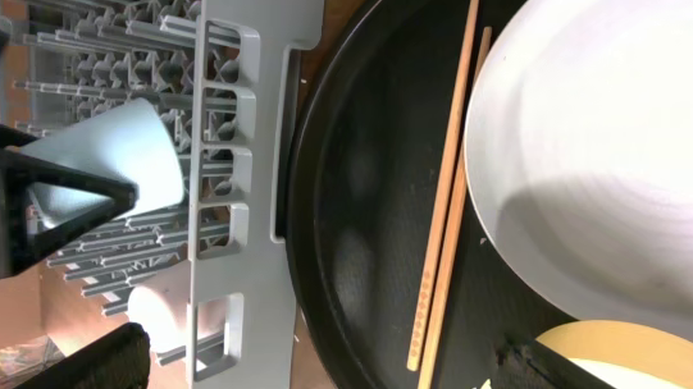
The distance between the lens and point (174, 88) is 16.3 inches.
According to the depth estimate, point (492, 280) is 10.1 inches from the camera.
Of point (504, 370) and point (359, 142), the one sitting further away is point (359, 142).
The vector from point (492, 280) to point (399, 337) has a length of 3.3 inches.
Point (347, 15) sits 11.9 inches from the camera.
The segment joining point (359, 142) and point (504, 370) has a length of 9.0 inches.
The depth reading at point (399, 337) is 11.8 inches.
